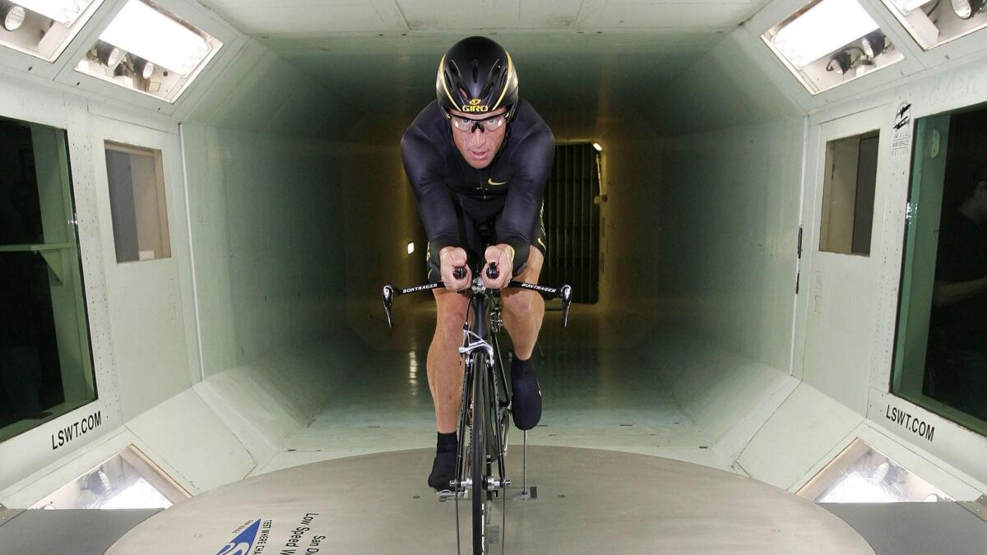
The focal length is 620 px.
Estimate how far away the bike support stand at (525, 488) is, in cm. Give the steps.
Opposite edges: (527, 431), (526, 499)
Physical size ~ 27.3 cm
Size in the image = sqrt((527 - 526)**2 + (499 - 431)**2) = 68 px
Distance = focal length * physical size / size in the image = 620 * 27.3 / 68 = 248.9 cm
